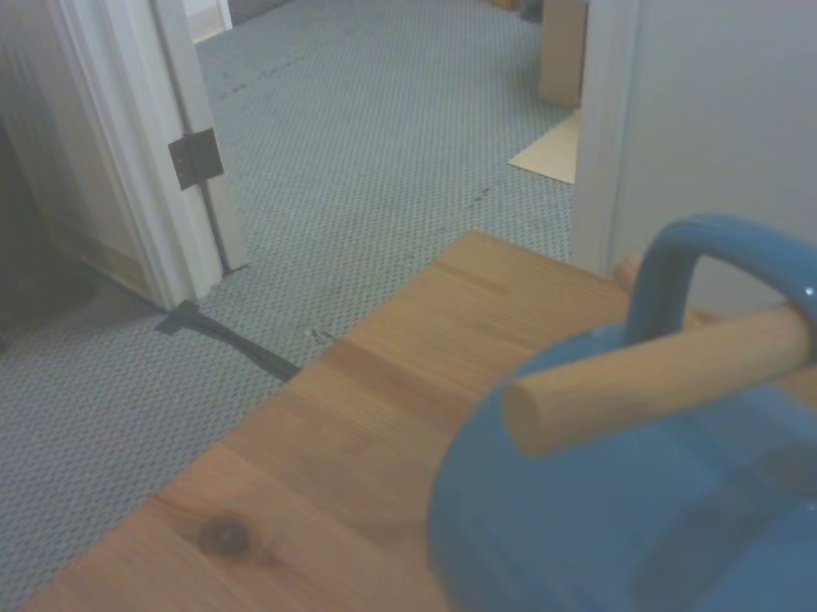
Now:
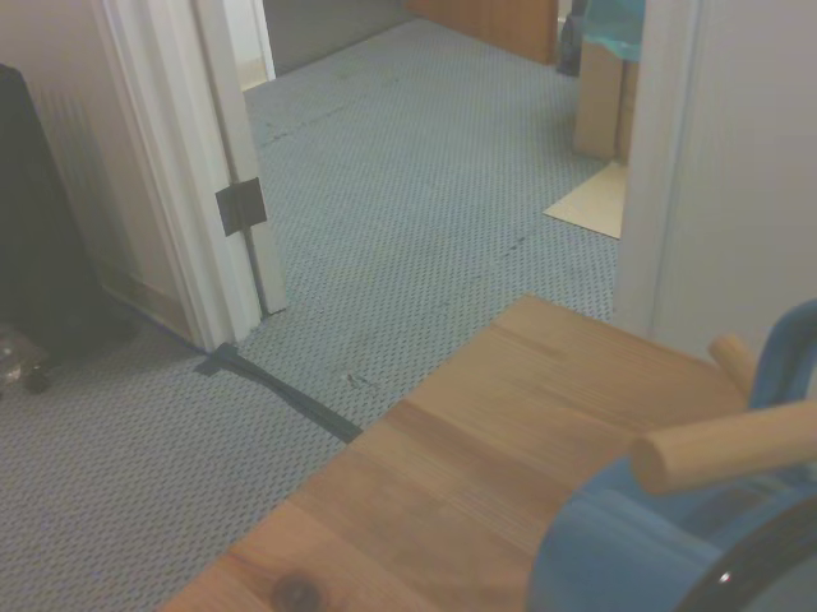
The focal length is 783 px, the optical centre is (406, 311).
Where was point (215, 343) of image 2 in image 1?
[175, 301]
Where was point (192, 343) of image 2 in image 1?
[152, 302]
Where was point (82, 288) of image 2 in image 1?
[34, 247]
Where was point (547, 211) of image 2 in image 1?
[511, 160]
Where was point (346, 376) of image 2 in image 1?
[310, 332]
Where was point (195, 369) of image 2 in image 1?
[156, 328]
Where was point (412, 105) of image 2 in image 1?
[374, 54]
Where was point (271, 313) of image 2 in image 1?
[232, 269]
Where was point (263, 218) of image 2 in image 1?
[220, 171]
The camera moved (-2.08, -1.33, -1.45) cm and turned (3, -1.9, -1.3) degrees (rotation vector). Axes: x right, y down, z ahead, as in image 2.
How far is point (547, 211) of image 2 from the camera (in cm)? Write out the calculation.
In image 1: (511, 160)
Lens distortion: small
With the camera's turn undone = (511, 160) rotated by (-3, 1.9, 1.3) degrees = (539, 204)
Disparity in x = 539 - 547 = -8 px, too small to triangulate
Depth by eye ≈ 211.3 cm
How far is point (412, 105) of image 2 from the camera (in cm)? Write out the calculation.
In image 1: (374, 54)
Lens distortion: small
With the camera's turn undone = (374, 54) rotated by (-3, 1.9, 1.3) degrees = (406, 98)
Disparity in y = 98 - 105 = -7 px, too small to triangulate
Depth by eye ≈ 275.0 cm
